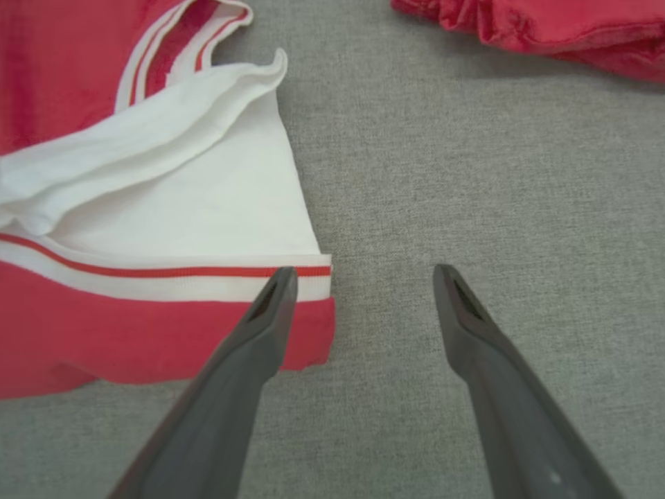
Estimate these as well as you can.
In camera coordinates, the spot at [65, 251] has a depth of 13 cm.
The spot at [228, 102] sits 14 cm from the camera.
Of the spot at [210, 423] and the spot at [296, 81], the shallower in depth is the spot at [210, 423].
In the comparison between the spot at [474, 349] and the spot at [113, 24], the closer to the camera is the spot at [474, 349].
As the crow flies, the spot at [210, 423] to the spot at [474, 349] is 6 cm.
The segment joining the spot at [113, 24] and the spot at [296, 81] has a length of 9 cm.
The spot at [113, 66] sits 16 cm from the camera.
